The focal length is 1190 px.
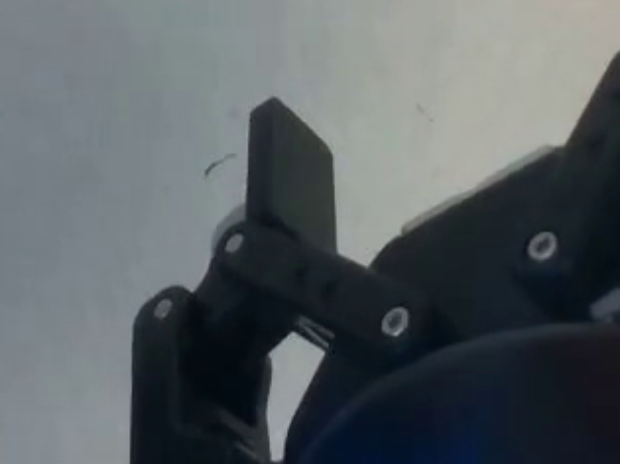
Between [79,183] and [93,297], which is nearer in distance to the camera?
[79,183]

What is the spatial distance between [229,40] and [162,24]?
0.90 inches

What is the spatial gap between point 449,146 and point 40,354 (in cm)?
20.4

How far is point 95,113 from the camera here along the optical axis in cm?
42.5

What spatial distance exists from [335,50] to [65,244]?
0.14 m

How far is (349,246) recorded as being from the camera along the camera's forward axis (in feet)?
1.56

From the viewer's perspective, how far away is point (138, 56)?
40.7 centimetres

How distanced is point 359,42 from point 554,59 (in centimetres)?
6.8

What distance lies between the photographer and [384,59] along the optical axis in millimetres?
409

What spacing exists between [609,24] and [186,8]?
5.58 inches

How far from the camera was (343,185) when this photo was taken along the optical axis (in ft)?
1.48

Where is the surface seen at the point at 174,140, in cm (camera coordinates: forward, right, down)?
(43.4, -4.9, -3.3)

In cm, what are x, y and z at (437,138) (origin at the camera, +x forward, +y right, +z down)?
(43.4, 4.7, -3.4)

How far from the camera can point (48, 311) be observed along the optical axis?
50.0cm

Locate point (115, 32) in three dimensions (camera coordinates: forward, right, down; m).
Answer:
(0.400, -0.065, -0.067)

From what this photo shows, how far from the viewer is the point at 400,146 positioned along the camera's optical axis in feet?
1.43

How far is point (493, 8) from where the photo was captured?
39.4cm

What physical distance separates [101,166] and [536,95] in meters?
0.16

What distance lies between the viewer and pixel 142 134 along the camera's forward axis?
1.419 ft
